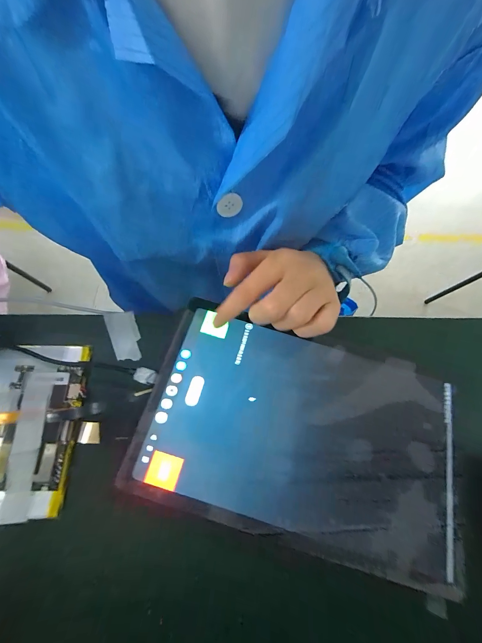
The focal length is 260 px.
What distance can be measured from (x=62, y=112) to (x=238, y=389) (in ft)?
0.71

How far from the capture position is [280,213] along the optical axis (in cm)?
19.4

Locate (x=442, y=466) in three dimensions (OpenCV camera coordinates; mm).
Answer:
(152, 109, 199)

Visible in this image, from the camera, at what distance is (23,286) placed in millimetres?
936

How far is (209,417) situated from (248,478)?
0.05 metres

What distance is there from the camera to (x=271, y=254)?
0.649 feet

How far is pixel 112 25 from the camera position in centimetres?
11.3

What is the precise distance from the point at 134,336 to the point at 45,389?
3.16 inches

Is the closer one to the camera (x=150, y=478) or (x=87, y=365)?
(x=150, y=478)

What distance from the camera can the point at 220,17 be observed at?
0.387 ft

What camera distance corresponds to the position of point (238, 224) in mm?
216

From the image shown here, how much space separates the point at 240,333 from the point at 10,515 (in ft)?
0.71

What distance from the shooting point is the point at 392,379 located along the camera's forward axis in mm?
221

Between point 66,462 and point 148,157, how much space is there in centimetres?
23.5

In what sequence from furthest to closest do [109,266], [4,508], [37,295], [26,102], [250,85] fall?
[37,295] → [109,266] → [4,508] → [26,102] → [250,85]

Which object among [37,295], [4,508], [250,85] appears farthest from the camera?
[37,295]

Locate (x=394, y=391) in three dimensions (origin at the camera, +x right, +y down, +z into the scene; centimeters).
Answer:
(12.7, 5.7, 21.7)

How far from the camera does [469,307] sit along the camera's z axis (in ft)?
4.64

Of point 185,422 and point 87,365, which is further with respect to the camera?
point 87,365

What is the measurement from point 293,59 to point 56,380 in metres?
0.27

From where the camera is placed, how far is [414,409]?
213 millimetres

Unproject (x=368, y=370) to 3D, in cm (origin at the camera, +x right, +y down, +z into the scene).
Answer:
(10.6, 4.1, 22.1)

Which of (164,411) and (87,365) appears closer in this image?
(164,411)
